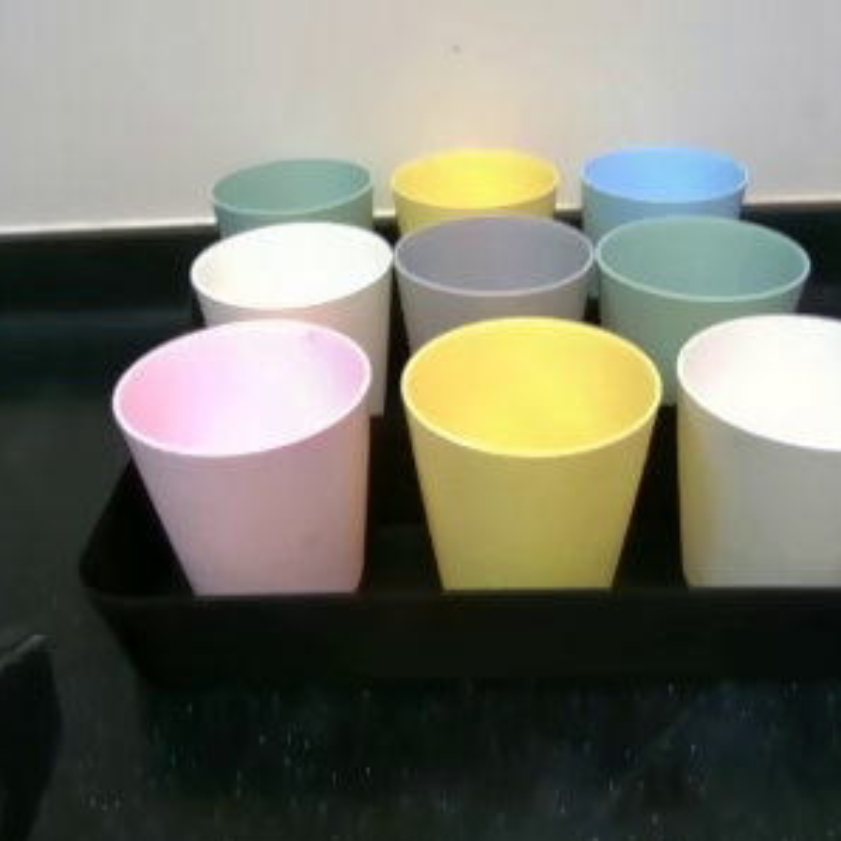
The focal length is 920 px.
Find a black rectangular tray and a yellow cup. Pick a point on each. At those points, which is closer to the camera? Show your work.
Black rectangular tray: at (396, 630), depth ≈ 27.4 cm
Yellow cup: at (534, 390), depth ≈ 30.3 cm
Comparison: 27.4 < 30.3
Closer to the camera: black rectangular tray
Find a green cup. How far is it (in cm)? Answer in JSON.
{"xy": [698, 272], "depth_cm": 40.5}
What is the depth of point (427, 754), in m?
0.265
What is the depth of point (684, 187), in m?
0.464
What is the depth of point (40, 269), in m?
0.511
